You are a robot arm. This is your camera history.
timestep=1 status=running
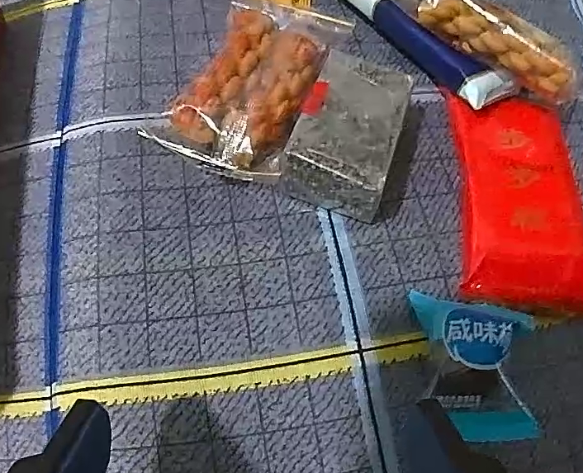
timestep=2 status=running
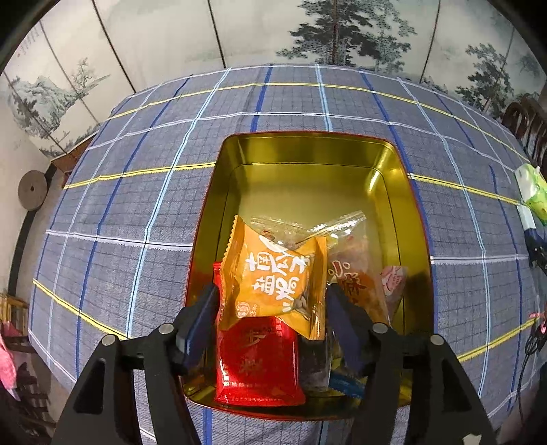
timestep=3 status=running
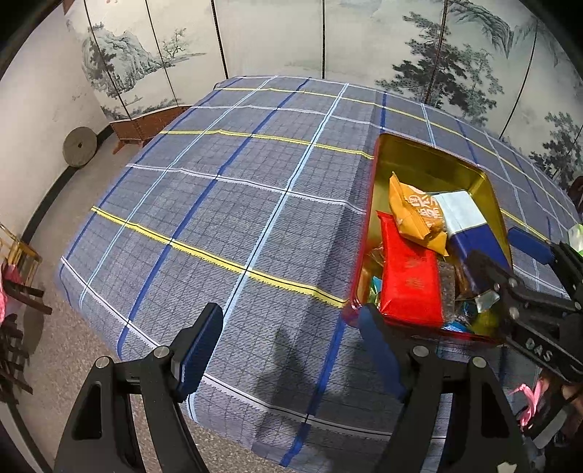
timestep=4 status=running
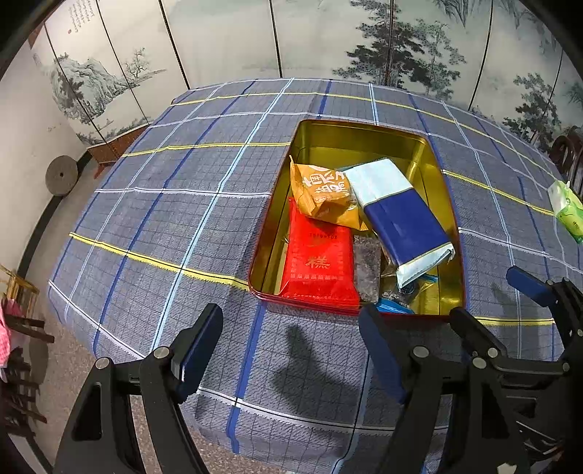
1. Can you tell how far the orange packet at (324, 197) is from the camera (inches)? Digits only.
6.5
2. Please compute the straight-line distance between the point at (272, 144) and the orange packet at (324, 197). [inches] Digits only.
7.9
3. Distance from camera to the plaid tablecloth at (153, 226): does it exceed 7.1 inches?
yes
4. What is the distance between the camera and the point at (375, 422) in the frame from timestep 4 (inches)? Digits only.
5.4
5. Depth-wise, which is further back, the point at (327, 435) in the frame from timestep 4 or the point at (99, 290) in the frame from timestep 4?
point at (99, 290) in the frame from timestep 4
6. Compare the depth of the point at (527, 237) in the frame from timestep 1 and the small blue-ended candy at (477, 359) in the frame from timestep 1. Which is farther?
point at (527, 237) in the frame from timestep 1
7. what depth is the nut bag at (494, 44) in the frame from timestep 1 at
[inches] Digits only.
7.7
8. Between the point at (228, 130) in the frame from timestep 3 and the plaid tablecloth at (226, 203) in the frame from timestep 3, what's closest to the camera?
plaid tablecloth at (226, 203) in the frame from timestep 3
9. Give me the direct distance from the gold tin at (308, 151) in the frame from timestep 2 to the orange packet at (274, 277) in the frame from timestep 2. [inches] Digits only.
5.9
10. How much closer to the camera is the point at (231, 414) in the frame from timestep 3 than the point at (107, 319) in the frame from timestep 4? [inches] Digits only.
2.2
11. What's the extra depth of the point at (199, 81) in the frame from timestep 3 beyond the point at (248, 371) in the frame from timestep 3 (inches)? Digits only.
30.6
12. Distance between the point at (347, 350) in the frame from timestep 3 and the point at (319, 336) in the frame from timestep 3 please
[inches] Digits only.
1.1
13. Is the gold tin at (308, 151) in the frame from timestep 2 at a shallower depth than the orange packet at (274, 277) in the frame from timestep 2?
no
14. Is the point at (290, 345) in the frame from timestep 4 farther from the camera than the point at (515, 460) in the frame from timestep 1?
yes
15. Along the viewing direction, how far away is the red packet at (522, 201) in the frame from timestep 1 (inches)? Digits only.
7.1
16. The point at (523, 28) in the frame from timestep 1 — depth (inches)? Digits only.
7.7
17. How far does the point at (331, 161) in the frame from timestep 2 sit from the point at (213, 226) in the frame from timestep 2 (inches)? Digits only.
5.7
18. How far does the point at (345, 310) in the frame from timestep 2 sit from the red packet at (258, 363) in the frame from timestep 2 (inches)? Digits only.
2.8
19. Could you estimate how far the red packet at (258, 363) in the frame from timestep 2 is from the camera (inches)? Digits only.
4.6
